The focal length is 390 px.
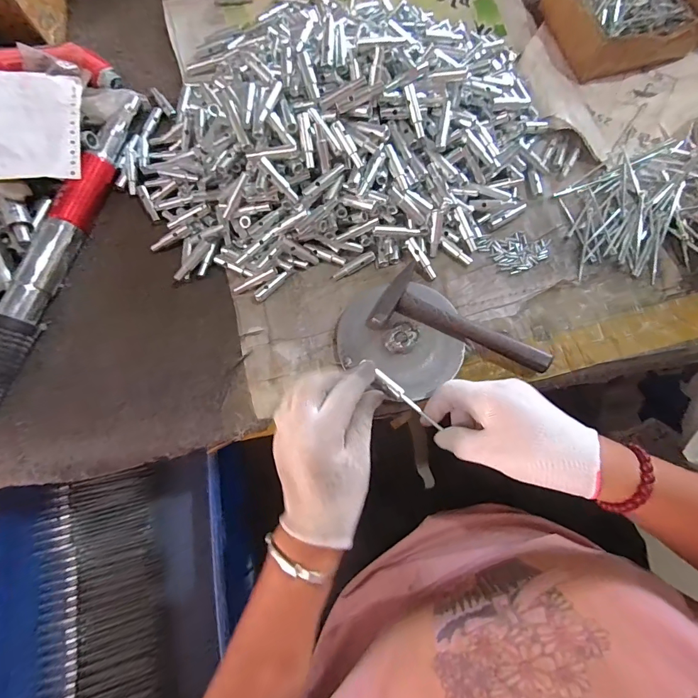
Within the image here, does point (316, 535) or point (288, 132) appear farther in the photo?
point (288, 132)

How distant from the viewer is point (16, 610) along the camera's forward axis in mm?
552

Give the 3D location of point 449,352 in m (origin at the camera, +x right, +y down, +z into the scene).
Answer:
(0.103, 0.002, 0.384)

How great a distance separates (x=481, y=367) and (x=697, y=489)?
0.187 meters

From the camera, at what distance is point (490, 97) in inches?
16.23

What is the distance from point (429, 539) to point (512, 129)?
0.468m

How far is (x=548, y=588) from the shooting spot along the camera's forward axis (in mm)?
287

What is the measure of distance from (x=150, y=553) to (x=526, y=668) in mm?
569

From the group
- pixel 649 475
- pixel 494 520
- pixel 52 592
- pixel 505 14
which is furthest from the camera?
pixel 52 592

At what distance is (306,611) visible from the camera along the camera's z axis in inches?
12.58

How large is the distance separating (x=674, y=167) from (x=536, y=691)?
53.2 centimetres

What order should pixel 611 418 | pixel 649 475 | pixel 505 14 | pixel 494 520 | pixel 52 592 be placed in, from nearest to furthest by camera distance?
pixel 649 475
pixel 494 520
pixel 505 14
pixel 52 592
pixel 611 418

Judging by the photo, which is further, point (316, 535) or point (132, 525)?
point (132, 525)

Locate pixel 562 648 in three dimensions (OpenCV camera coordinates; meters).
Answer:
(0.139, 0.192, 0.251)

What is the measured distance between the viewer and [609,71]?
1.509 ft

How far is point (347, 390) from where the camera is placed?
322 millimetres

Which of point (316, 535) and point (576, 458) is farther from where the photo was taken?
point (316, 535)

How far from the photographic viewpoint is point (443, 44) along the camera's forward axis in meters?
0.403

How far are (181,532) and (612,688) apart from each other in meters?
0.605

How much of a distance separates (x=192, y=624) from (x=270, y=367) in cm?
48.8

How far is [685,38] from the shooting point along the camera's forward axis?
45.0 centimetres

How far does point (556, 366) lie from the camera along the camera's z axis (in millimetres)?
380

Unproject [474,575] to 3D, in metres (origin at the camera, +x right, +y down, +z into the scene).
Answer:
(0.112, 0.196, 0.344)
